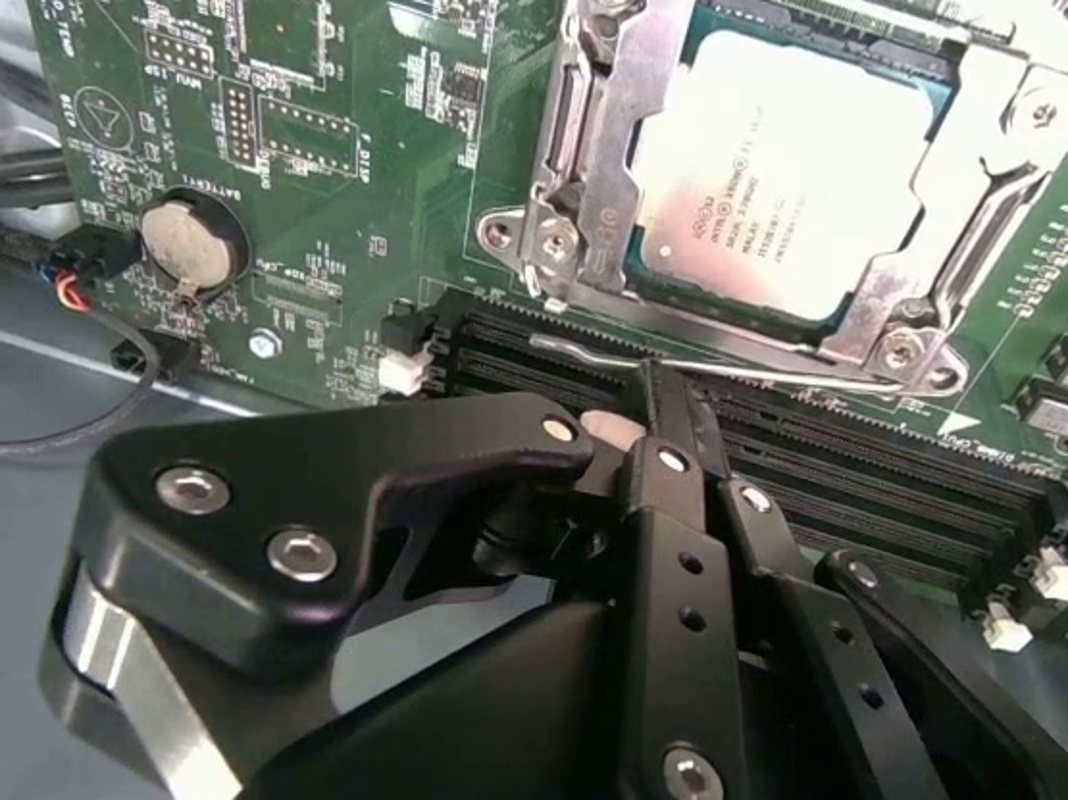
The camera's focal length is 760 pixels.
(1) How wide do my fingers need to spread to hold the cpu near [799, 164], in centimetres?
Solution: Best guess: 4.9 centimetres.
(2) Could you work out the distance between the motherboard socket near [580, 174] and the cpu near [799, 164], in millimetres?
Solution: 39 millimetres or so.
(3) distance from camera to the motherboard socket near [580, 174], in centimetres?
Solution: 13.7 centimetres, roughly.
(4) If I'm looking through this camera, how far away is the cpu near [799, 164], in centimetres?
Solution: Close to 12.7 centimetres.
